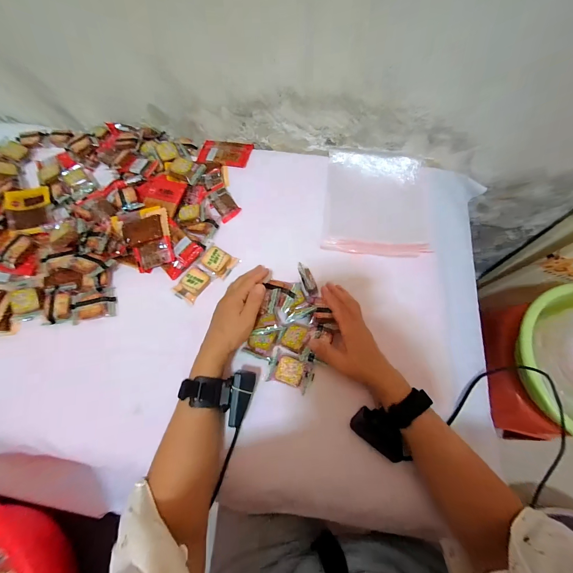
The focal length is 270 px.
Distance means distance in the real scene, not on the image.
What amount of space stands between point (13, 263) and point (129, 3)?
477 mm

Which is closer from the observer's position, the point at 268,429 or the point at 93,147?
the point at 268,429

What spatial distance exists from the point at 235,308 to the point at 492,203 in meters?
0.622

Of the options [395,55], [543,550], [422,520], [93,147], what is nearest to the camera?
[543,550]

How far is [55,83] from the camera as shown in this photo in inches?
21.35

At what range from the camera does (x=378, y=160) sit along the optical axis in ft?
1.758

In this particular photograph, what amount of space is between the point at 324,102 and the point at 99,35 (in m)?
0.425

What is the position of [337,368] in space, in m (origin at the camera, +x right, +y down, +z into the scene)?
(0.070, 0.111, 0.369)

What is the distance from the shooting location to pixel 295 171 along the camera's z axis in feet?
1.837

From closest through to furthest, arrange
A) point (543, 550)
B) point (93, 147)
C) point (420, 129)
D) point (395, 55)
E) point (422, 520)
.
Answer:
point (543, 550)
point (422, 520)
point (395, 55)
point (420, 129)
point (93, 147)

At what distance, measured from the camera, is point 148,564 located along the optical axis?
0.736ft

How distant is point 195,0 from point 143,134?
0.822 ft

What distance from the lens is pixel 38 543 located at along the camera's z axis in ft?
1.121

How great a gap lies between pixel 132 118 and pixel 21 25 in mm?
197

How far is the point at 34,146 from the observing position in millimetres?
593

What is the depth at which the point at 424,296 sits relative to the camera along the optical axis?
0.449 m

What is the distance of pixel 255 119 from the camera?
1.768ft

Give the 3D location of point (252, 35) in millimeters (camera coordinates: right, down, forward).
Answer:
(-58, -434, 469)

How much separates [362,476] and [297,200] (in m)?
0.468

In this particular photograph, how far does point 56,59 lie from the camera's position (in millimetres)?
514

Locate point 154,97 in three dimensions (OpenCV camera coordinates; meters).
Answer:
(-0.265, -0.380, 0.546)

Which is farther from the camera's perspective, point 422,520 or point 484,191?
point 484,191

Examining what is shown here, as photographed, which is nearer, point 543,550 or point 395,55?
point 543,550
